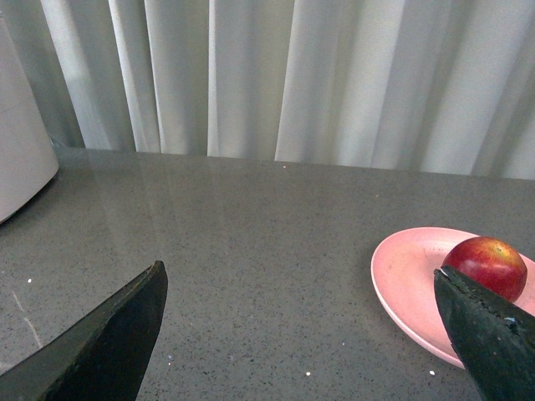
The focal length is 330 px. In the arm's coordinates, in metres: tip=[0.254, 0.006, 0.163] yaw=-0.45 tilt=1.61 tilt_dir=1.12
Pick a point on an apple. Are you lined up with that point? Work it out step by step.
Apple: pixel (487, 259)
Spot straight below the gripper: below the image
Offset right in the image ≈ 0.240 m
Offset up in the image ≈ 0.217 m
Image right, in the arm's axes = (cos(yaw), sin(yaw)) = (cos(-0.45), sin(-0.45)) = (0.900, -0.435)
Image up, in the arm's axes = (-sin(yaw), cos(yaw)) = (0.435, 0.900)
Move = offset right · image right + offset up · image up = 0.240 · (0.900, -0.435) + 0.217 · (0.435, 0.900) = (0.310, 0.091) m
Target = tip + move = (0.254, 0.006) + (0.310, 0.091) = (0.564, 0.097) m
Length of the move = √(0.310² + 0.091²) = 0.323 m
Lined up (within 0.02 m)? 0.323 ≥ 0.02, so no
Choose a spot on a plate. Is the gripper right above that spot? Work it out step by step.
Plate: pixel (405, 259)
Spot straight below the gripper: below the image
Offset right in the image ≈ 0.187 m
Offset up in the image ≈ 0.288 m
Image right, in the arm's axes = (cos(yaw), sin(yaw)) = (cos(-0.45), sin(-0.45)) = (0.900, -0.435)
Image up, in the arm's axes = (-sin(yaw), cos(yaw)) = (0.435, 0.900)
Move = offset right · image right + offset up · image up = 0.187 · (0.900, -0.435) + 0.288 · (0.435, 0.900) = (0.294, 0.178) m
Target = tip + move = (0.254, 0.006) + (0.294, 0.178) = (0.548, 0.184) m
Length of the move = √(0.294² + 0.178²) = 0.344 m
Lined up (within 0.02 m)? 0.344 ≥ 0.02, so no
